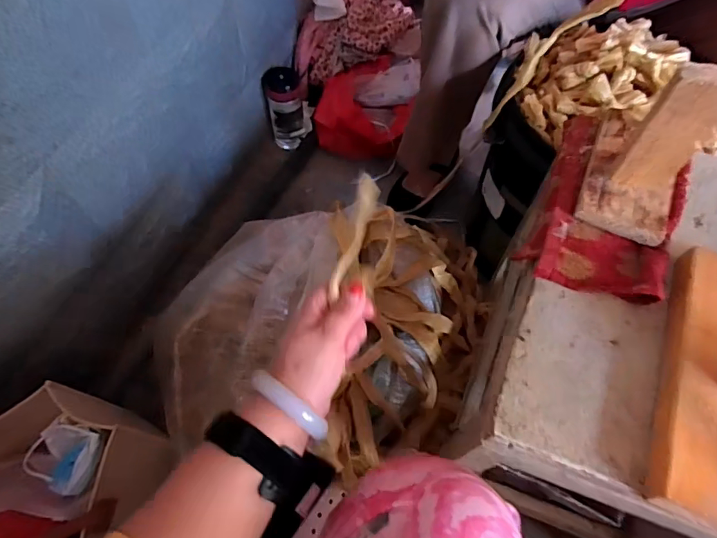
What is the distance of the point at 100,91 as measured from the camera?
22.69 inches

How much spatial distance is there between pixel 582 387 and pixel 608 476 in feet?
0.21

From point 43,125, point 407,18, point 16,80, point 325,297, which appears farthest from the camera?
point 407,18

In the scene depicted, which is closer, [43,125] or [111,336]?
[43,125]

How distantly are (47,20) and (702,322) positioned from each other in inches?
25.80

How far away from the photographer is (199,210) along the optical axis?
0.89m

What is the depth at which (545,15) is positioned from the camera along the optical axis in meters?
0.71

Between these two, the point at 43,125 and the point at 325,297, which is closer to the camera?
the point at 325,297

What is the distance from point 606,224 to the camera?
42.3 cm

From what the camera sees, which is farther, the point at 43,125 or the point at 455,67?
the point at 455,67

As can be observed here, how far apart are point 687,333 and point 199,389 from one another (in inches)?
23.67

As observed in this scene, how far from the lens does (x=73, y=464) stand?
56.9cm

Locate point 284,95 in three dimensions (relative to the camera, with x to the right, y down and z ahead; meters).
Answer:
(-0.145, -0.342, 0.943)

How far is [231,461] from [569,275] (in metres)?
0.31

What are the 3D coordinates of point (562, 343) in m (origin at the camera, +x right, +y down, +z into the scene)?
(0.165, 0.060, 0.385)

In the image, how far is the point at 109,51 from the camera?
0.56 metres

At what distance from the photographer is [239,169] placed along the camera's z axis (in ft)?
3.27

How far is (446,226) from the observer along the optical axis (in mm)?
955

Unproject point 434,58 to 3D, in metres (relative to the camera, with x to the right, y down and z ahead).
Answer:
(0.111, -0.307, 0.697)

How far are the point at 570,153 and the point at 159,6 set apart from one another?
1.736ft

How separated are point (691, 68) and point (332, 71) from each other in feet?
2.60

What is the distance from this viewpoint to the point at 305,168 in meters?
1.03

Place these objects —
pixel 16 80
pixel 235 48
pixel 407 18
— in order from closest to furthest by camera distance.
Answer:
pixel 16 80
pixel 235 48
pixel 407 18
